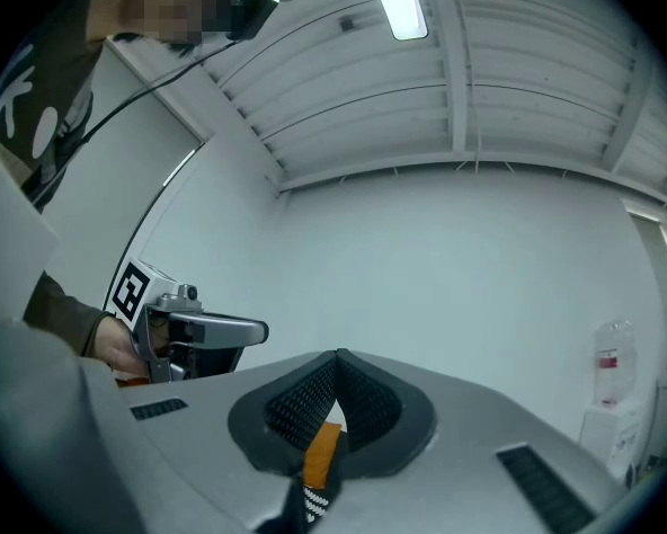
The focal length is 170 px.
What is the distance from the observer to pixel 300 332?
3.866ft

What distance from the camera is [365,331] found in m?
1.010

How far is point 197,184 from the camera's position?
114.6 centimetres

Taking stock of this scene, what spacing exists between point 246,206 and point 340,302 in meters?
1.320

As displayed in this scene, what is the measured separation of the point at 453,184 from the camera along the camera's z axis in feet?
3.697

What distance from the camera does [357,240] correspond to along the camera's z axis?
129.4 centimetres

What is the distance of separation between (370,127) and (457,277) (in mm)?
1350

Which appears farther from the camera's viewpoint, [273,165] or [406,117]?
[273,165]

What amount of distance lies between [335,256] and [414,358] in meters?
0.887

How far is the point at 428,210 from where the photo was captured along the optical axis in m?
1.143

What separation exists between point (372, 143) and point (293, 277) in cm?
137.6

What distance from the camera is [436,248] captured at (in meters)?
1.018

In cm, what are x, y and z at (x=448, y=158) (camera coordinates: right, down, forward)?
(91.6, -87.2, 106.4)

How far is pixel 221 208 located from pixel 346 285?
4.277 feet

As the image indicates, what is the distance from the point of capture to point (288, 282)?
4.634 feet

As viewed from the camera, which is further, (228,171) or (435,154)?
(228,171)

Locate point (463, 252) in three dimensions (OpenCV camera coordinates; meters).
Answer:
(0.830, -0.092, 0.926)

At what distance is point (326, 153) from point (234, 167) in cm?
90.0

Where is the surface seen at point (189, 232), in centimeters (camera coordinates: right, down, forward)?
(-117.6, -28.3, 114.7)

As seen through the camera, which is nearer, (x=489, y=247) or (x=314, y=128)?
(x=489, y=247)

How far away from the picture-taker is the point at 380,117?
3.577 ft

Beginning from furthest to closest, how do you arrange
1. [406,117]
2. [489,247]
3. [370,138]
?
[370,138], [406,117], [489,247]

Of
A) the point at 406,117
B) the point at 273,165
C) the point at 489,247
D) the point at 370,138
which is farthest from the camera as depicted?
the point at 273,165
